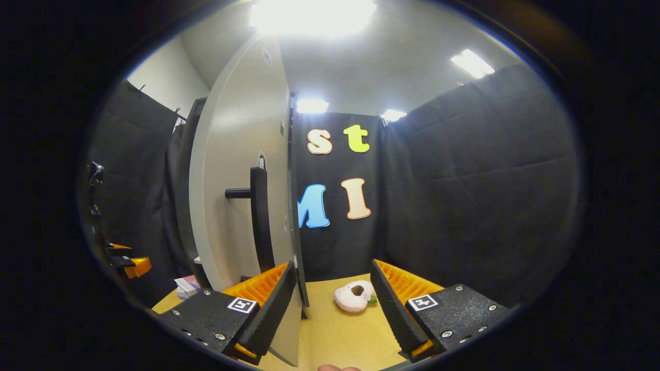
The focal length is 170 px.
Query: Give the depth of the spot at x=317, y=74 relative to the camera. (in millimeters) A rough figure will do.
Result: 1498mm
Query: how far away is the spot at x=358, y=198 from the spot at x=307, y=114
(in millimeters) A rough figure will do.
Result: 922mm
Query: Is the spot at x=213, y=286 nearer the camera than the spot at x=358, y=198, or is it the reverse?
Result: The spot at x=213, y=286
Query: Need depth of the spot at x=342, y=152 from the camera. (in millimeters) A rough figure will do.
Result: 1202mm
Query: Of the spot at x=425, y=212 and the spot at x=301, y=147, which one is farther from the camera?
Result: The spot at x=301, y=147
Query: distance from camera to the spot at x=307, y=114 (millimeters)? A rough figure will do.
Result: 1290mm
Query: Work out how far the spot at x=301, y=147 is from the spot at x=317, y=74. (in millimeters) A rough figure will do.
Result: 1256mm
